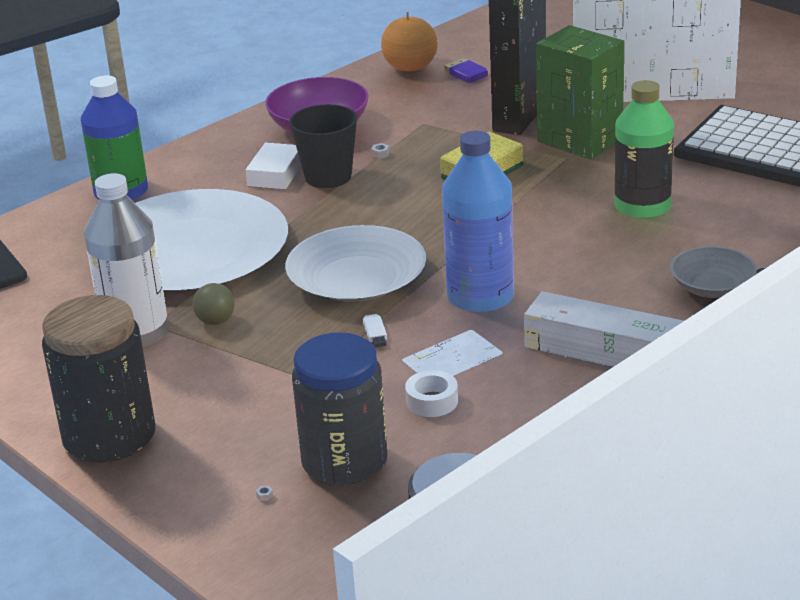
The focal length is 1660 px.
What is the Euclidean distance between the jar @ x=98, y=378 and the bottle @ x=644, y=154?
Answer:
0.67 metres
Could you estimate how far the card @ x=454, y=354 is from the camera?
Answer:
1.63 metres
What is the distance between the camera and the plug @ x=466, y=70?
Answer:
2.16 metres
How far does the camera sit from the surface at x=153, y=335?
Answer:
1.68 metres
The surface at x=555, y=347 is how far from the camera?
Answer:
1.62 metres
How far from the camera would you say the bottle @ x=644, y=154 is?
Answer:
1.80 metres
From the camera, how far is the surface at x=705, y=322?
Answer:
1.34 metres
